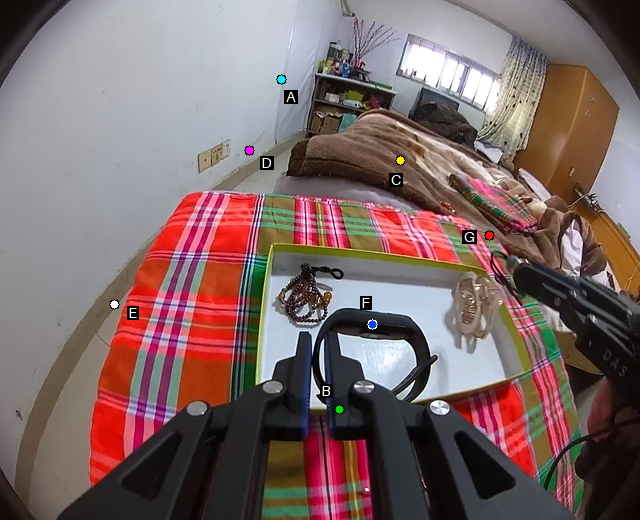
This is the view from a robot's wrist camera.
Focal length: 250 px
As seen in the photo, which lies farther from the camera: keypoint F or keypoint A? keypoint A
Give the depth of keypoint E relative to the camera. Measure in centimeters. 66.0
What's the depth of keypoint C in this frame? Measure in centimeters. 52.9
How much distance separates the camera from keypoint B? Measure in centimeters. 7.0
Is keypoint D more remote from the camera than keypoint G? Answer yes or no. Yes.
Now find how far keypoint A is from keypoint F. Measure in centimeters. 168.7
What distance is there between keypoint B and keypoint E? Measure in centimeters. 94.4
